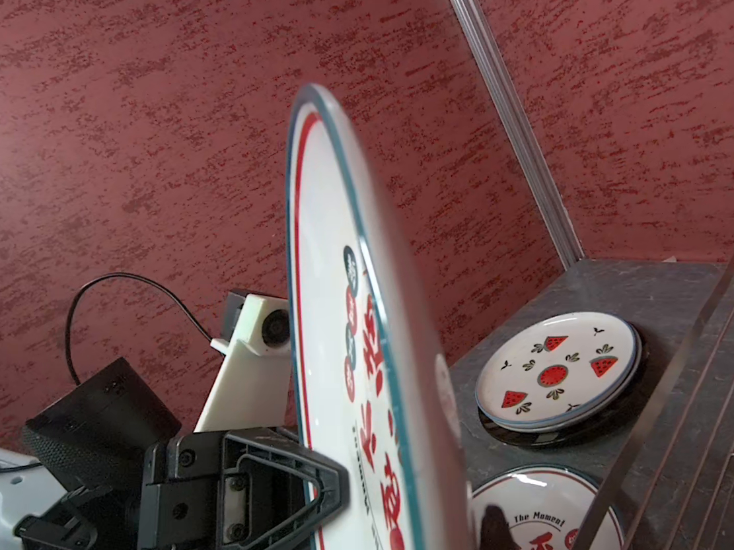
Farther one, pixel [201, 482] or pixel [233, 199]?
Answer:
pixel [233, 199]
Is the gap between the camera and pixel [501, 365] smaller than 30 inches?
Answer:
yes
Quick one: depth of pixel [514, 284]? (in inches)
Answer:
34
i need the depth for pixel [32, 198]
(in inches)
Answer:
26
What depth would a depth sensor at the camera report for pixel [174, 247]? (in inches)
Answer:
28
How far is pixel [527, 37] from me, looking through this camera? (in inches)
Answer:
28
